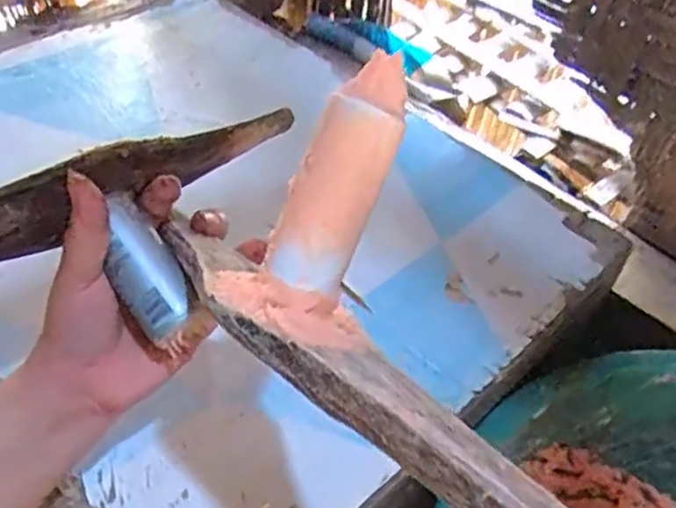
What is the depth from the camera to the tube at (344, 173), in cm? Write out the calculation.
Edge pixels: (391, 55), (292, 287)
Physical size parallel to the image plane ≈ 9.7 cm
Size in the image = √((391 - 292)² + (287 - 55)²) = 252 px
Focal length ≈ 690 px
Depth = focal length × physical size / size in the image = 690 × 9.7 / 252 = 26.6 cm
